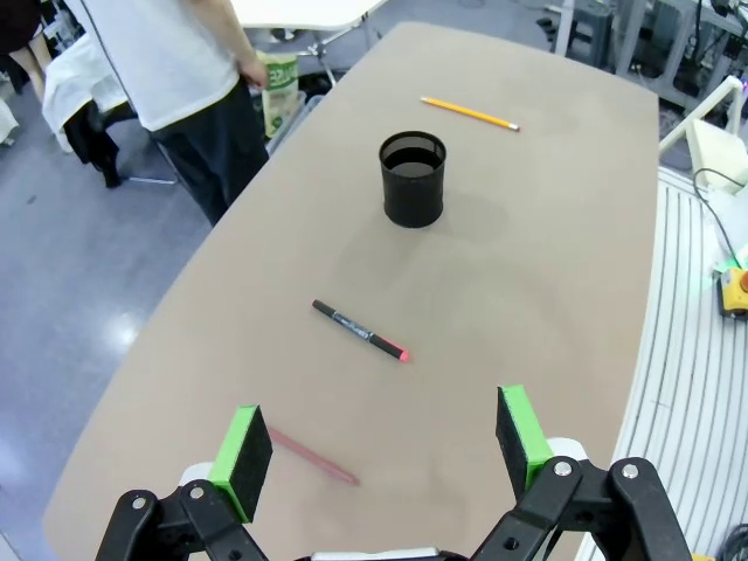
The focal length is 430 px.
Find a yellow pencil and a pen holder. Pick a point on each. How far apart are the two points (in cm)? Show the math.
Yellow pencil: pixel (427, 99), depth ≈ 68.5 cm
Pen holder: pixel (411, 157), depth ≈ 54.0 cm
Offset in the image plane ≈ 16.1 cm
Depth offset = 68.5 - 54.0 = 14.5 cm
Distance = √(offset in the image plane² + depth offset²) = √(16.1² + 14.5²) = 21.7 cm
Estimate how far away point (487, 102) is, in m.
0.681
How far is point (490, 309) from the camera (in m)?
0.498
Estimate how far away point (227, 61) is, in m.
0.870
